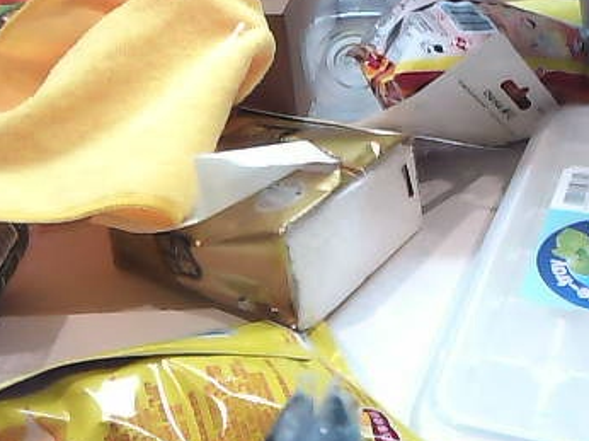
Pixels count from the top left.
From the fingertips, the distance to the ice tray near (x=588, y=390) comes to 19.3 cm.
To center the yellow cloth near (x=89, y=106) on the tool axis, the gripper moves 14.6 cm to the left and 12.3 cm down.
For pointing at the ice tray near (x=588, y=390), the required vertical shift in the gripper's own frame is down.
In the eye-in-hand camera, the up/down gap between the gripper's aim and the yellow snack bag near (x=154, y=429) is 12.7 cm down.
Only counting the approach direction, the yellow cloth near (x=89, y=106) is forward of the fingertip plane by 27.1 cm.
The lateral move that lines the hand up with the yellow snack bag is 6.4 cm to the left.
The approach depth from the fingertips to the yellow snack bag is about 8.8 cm.
